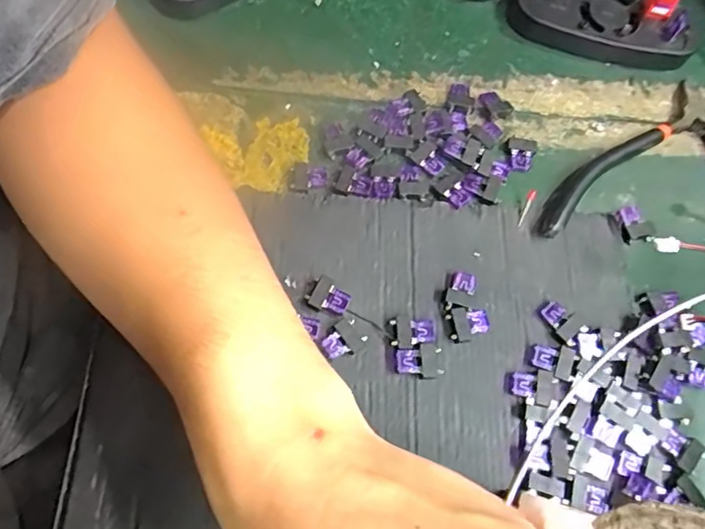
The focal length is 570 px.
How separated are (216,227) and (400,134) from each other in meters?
0.141

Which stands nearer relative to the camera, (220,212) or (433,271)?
(220,212)

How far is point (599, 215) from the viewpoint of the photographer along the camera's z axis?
0.310 meters

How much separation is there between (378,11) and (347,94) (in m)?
0.062

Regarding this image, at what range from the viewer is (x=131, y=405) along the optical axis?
270mm

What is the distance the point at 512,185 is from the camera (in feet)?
1.032

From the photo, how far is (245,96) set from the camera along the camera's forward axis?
319 millimetres

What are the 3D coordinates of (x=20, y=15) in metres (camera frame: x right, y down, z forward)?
(-0.122, -0.092, 0.201)

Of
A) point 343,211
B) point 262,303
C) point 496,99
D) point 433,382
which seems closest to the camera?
point 262,303

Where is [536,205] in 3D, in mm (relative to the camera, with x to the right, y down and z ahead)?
(98, -32, 307)

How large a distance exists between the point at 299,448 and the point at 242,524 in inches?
1.07

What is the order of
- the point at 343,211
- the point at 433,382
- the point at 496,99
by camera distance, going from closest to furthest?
the point at 433,382
the point at 343,211
the point at 496,99

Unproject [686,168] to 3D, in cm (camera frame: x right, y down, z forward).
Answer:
(19.3, -5.6, 33.6)

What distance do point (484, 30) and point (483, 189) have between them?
4.44 inches

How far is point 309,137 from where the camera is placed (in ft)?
1.027

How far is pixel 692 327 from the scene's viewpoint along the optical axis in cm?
28.3

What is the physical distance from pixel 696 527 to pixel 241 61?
303mm

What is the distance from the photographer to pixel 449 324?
0.280 m

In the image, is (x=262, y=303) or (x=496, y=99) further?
(x=496, y=99)

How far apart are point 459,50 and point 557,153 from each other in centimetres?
8.7

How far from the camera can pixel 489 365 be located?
0.907 feet

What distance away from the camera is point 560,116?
1.112ft

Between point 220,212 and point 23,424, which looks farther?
point 23,424
